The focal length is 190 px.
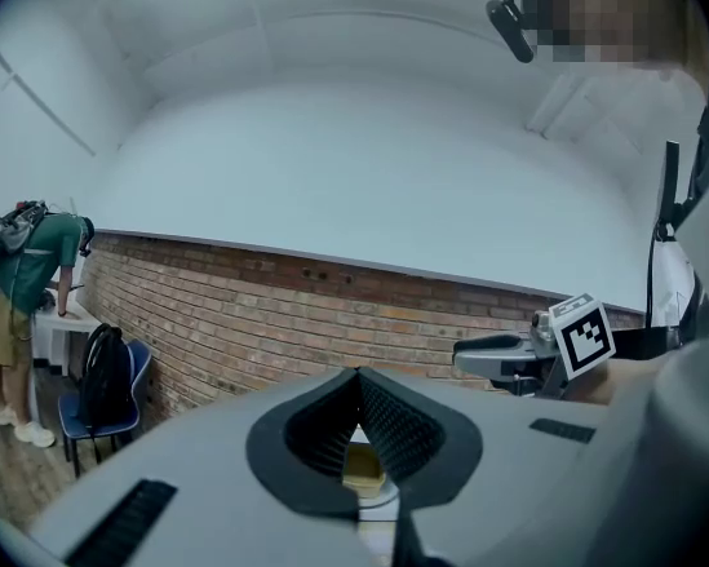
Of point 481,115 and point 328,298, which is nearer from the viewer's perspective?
point 328,298

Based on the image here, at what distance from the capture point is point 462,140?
36.34 inches

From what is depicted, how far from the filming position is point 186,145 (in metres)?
0.91

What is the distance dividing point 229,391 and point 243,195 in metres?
0.93

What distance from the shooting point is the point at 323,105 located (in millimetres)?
964

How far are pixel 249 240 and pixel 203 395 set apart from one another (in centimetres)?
78.9

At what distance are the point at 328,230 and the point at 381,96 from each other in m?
1.12

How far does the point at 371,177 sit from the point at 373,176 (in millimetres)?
15

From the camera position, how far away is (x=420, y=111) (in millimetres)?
970

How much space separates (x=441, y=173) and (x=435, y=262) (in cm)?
48.9

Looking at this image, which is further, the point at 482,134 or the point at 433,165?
the point at 482,134

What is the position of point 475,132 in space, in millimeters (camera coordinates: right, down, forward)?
(796, -975, 950)

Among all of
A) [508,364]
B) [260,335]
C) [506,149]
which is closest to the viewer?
[508,364]

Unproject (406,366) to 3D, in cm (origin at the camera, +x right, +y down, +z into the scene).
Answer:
(22.2, 35.7, 79.3)

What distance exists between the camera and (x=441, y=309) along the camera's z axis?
0.85m

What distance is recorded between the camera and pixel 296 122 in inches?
36.42

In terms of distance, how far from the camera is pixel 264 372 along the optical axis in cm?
77.3

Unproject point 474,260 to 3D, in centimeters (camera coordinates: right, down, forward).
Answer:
(51.7, -9.7, 76.3)

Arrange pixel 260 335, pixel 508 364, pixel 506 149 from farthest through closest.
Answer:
1. pixel 506 149
2. pixel 260 335
3. pixel 508 364

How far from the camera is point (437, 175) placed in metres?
0.85

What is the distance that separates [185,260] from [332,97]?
1.38 metres

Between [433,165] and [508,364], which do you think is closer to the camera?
[508,364]

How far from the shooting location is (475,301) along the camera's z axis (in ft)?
2.83
